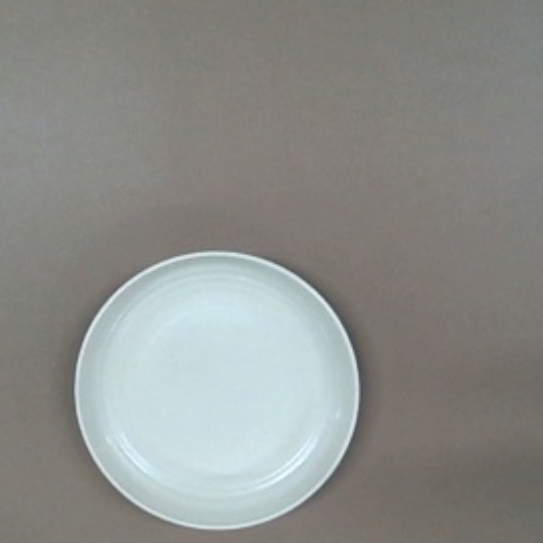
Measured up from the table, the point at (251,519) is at two centimetres.
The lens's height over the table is fifty-six centimetres.
